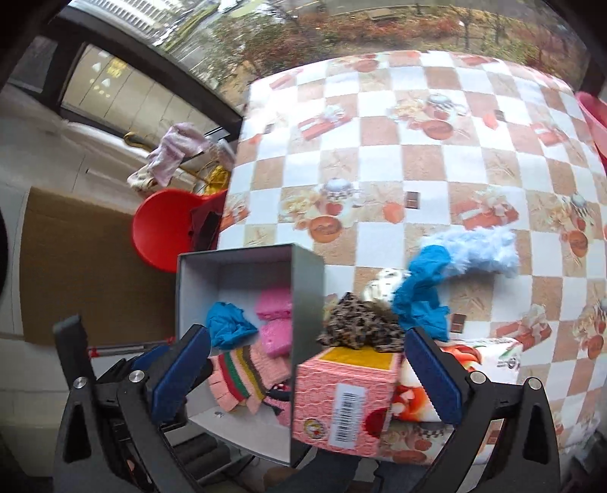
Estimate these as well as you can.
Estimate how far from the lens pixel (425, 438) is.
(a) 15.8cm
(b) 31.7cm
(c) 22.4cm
(c) 22.4cm
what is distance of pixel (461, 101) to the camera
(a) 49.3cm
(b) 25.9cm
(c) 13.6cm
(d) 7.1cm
(b) 25.9cm
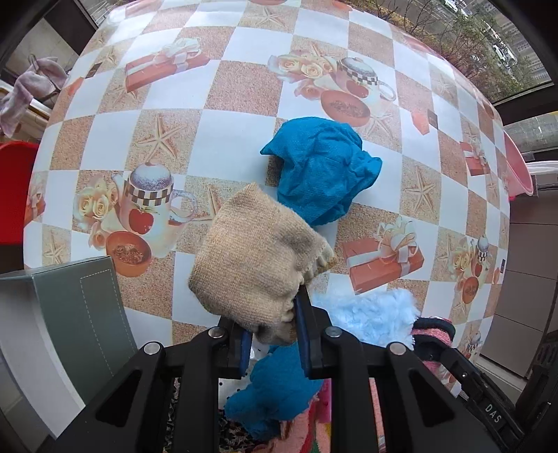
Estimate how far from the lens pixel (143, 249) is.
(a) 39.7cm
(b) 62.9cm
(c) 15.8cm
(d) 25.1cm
(c) 15.8cm
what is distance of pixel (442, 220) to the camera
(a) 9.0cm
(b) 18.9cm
(b) 18.9cm
